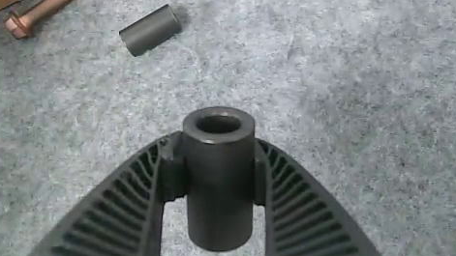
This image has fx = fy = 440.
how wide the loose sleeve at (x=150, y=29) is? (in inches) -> ~0.7 inches.
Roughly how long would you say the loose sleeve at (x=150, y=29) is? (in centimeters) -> ~3.4 centimeters.
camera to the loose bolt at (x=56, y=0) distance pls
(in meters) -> ~0.288 meters.
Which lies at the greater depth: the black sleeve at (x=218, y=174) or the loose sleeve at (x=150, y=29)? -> The loose sleeve.
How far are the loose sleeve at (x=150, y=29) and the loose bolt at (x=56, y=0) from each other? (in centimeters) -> ~7.8 centimeters.
